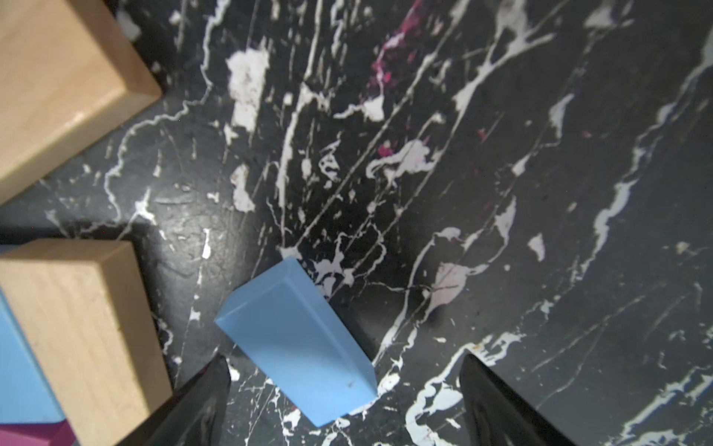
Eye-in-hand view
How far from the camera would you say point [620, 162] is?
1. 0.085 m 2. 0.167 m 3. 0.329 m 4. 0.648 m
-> 1
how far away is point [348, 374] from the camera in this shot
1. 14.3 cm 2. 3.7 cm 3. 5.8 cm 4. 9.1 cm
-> 4
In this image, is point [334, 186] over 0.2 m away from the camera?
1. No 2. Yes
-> 1
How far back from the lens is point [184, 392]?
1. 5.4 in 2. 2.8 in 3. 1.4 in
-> 2
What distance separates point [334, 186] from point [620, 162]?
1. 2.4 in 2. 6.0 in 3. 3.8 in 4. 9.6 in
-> 3
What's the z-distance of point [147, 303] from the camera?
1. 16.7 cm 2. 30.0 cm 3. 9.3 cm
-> 3
